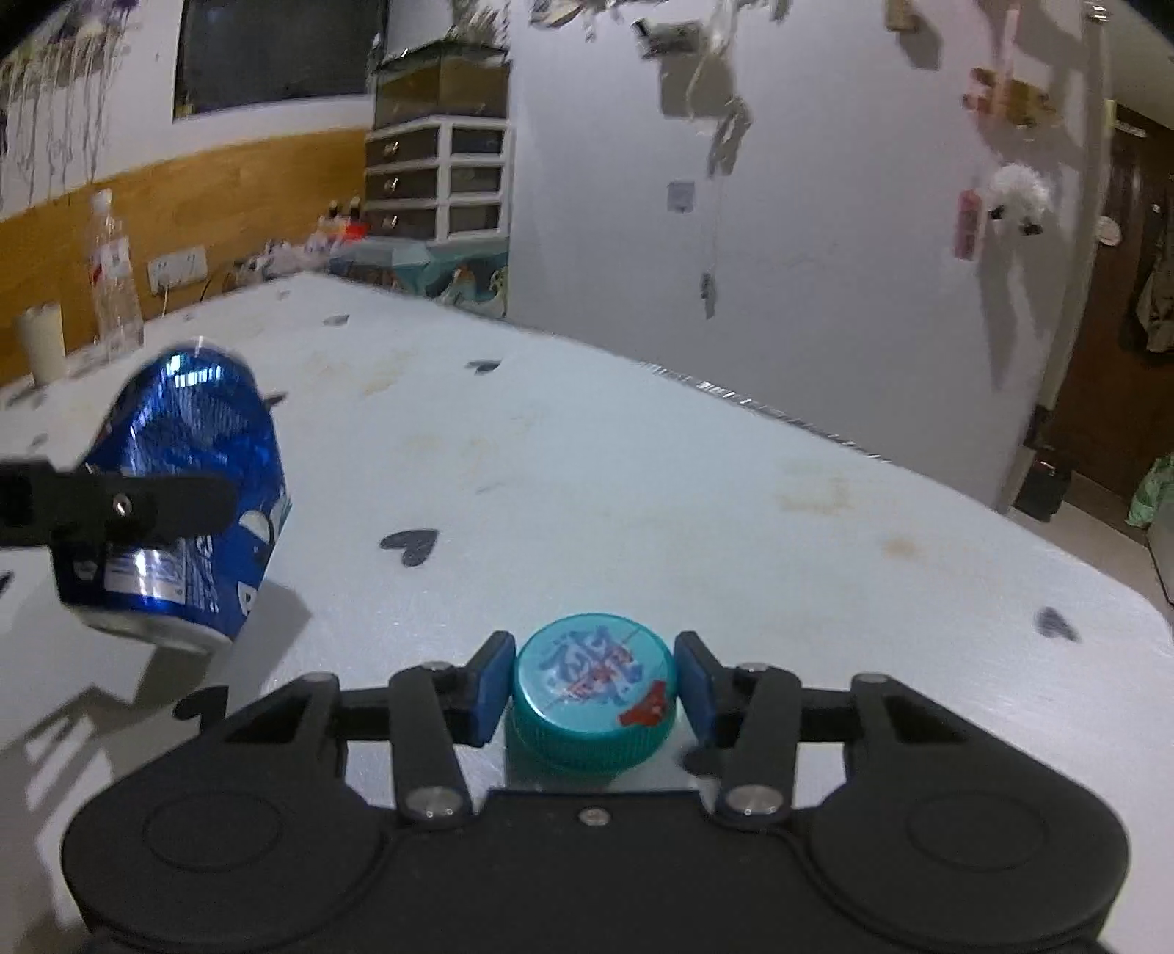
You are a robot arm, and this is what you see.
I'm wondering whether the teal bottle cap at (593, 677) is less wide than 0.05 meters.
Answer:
yep
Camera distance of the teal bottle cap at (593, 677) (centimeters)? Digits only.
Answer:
12
